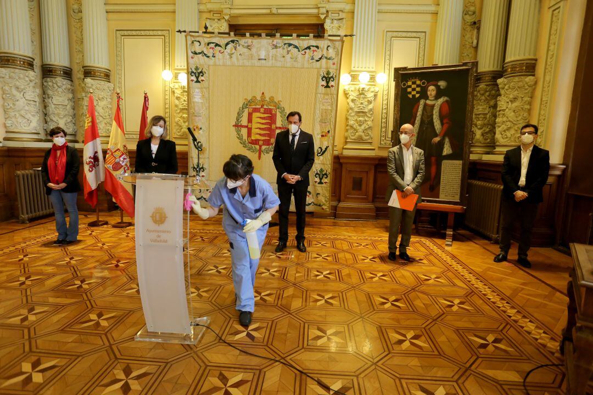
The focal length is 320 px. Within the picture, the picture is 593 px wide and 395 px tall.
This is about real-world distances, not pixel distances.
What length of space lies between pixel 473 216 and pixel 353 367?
4009 mm

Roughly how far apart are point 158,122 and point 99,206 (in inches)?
123

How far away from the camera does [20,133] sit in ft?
16.8

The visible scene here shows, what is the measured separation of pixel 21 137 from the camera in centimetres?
511

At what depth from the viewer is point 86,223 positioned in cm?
492

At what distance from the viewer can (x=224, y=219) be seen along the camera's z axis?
2.16 metres

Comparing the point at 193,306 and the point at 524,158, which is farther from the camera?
the point at 524,158

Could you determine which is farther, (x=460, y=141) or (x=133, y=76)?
(x=133, y=76)

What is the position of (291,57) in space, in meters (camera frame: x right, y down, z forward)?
(-0.08, -2.05, 4.73)

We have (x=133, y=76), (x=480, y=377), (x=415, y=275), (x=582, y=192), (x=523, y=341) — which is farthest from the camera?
(x=133, y=76)

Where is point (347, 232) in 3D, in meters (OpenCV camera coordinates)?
(0.77, 0.52, 4.82)

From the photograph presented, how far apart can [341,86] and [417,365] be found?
4.80m

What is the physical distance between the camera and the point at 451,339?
2.10 meters

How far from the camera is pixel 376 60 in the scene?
5621 mm

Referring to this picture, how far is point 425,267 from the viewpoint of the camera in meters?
3.44

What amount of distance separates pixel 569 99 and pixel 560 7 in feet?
3.74

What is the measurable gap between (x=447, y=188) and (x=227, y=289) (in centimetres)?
326

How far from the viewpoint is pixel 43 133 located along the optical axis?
558 centimetres

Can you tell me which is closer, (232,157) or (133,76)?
(232,157)

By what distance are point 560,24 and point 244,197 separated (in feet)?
15.3

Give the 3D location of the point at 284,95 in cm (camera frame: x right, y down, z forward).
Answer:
(-18, -153, 485)

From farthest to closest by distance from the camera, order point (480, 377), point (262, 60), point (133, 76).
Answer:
point (133, 76) > point (262, 60) > point (480, 377)

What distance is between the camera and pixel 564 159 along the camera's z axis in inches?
161
